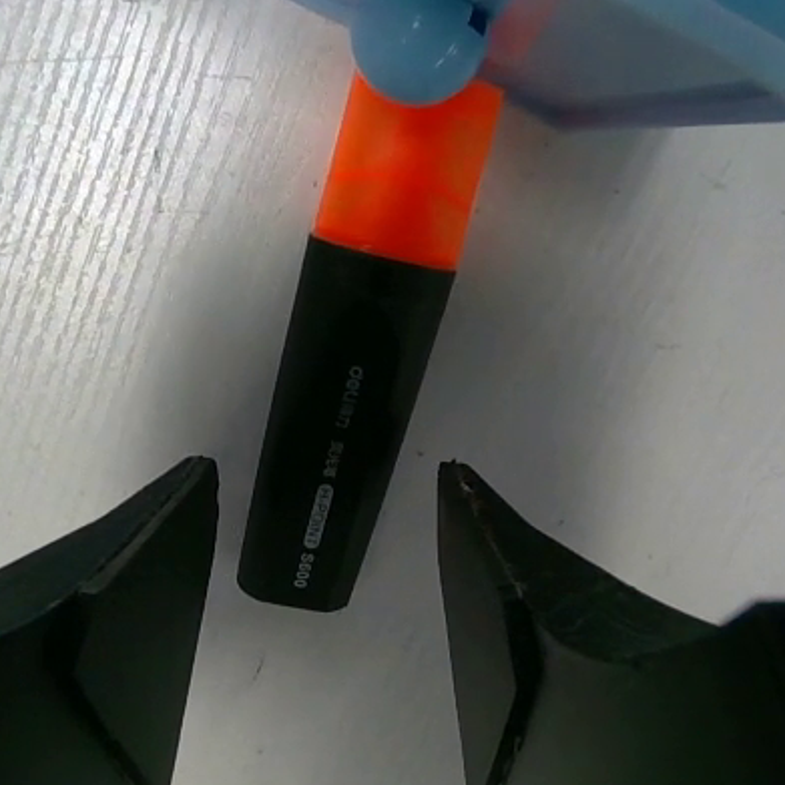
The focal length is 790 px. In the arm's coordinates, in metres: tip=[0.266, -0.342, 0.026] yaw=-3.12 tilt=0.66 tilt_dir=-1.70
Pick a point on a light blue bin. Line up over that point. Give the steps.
Light blue bin: pixel (689, 1)
Going straight down, the gripper lands at: (323, 477)
Gap right in the image ≈ 0.031 m
Gap up in the image ≈ 0.070 m
Image right, in the arm's axes = (cos(yaw), sin(yaw)) = (cos(-3.12), sin(-3.12)) = (-1.000, -0.022)
Image up, in the arm's axes = (-sin(yaw), cos(yaw)) = (0.022, -1.000)
Move = gap right × image right + gap up × image up = 0.031 × (-1.000, -0.022) + 0.070 × (0.022, -1.000) = (-0.029, -0.071) m
Goal = tip + move = (0.266, -0.342) + (-0.029, -0.071) = (0.237, -0.413) m
Length of the move = √((-0.029)² + (-0.071)²) = 0.077 m
Lined up to begin with (within 0.02 m)? 0.077 ≥ 0.02, so no
